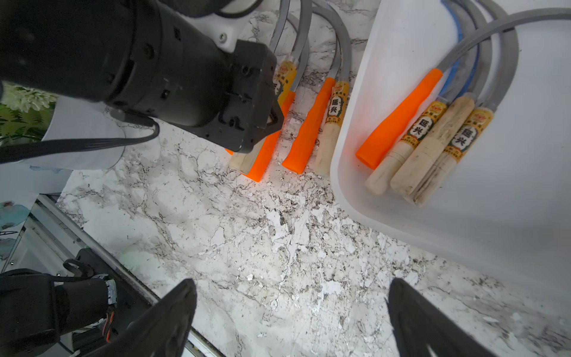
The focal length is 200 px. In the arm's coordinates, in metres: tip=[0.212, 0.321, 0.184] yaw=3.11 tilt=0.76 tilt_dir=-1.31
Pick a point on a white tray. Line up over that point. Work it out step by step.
White tray: pixel (492, 222)
Going straight down, the gripper lands at: (323, 255)
Gap right in the image ~ 0.186 m
Gap up in the image ~ 0.039 m
Image right, in the arm's axes = (cos(yaw), sin(yaw)) = (cos(3.11), sin(3.11)) = (-1.000, 0.032)
Image up, in the arm's axes = (-sin(yaw), cos(yaw)) = (-0.032, -1.000)
Move = gap right * image right + gap up * image up = 0.186 * (-1.000, 0.032) + 0.039 * (-0.032, -1.000) = (-0.187, -0.033) m
Goal = tip + move = (0.212, 0.321) + (-0.187, -0.033) = (0.025, 0.288) m
Distance to move = sqrt((-0.187)**2 + (-0.033)**2) = 0.190 m
Lined up before moving (within 0.02 m)? 0.190 >= 0.02, so no
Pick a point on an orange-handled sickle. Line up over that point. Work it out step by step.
Orange-handled sickle: pixel (391, 128)
Going straight down, the gripper lands at: (323, 255)
Gap right in the image ~ 0.095 m
Gap up in the image ~ 0.151 m
Image right, in the arm's axes = (cos(yaw), sin(yaw)) = (cos(3.11), sin(3.11)) = (-1.000, 0.032)
Image up, in the arm's axes = (-sin(yaw), cos(yaw)) = (-0.032, -1.000)
Move = gap right * image right + gap up * image up = 0.095 * (-1.000, 0.032) + 0.151 * (-0.032, -1.000) = (-0.100, -0.148) m
Goal = tip + move = (0.212, 0.321) + (-0.100, -0.148) = (0.112, 0.173) m
Distance to move = sqrt((-0.100)**2 + (-0.148)**2) = 0.179 m
Lined up before moving (within 0.02 m)? 0.179 >= 0.02, so no
